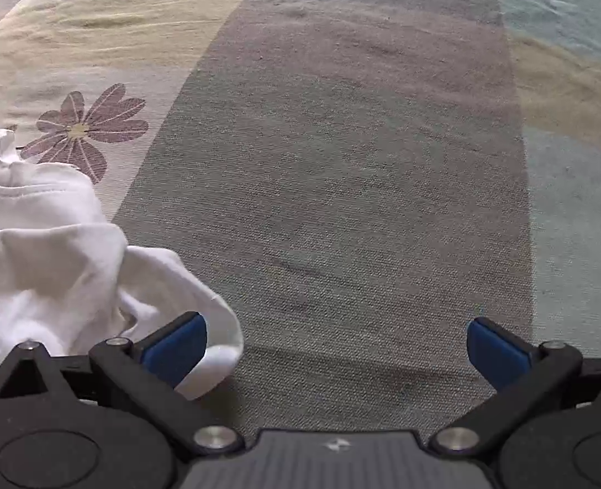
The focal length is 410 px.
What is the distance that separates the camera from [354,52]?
28.5 cm

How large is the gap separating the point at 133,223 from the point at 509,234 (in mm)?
215

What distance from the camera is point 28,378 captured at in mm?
77

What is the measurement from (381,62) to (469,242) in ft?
0.506

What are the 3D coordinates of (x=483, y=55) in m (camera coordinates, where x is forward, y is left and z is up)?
(0.287, -0.147, 0.155)

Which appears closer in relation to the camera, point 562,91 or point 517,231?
point 517,231

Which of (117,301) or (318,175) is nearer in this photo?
(117,301)

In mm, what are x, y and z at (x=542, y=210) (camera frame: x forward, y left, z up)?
(221, -148, 20)

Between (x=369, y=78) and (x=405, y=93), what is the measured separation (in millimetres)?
28

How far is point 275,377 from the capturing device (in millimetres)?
184

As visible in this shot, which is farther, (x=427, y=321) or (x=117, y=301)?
(x=427, y=321)

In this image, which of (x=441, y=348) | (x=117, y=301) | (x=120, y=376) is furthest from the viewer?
(x=441, y=348)

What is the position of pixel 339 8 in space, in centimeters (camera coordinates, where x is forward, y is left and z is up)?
(31.7, -3.1, 20.5)

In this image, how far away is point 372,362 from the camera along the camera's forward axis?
0.186 m

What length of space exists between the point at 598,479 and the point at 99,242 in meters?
0.162

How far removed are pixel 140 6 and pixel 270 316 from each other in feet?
1.104

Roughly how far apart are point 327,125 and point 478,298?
5.48 inches

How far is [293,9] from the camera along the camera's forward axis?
0.317 meters

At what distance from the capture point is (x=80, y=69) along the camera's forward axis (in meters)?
0.296

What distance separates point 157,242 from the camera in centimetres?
21.8

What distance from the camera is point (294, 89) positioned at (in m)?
0.267

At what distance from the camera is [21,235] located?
0.140m

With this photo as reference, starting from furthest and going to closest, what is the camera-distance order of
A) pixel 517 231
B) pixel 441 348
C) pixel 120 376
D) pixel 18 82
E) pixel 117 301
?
pixel 18 82, pixel 517 231, pixel 441 348, pixel 117 301, pixel 120 376
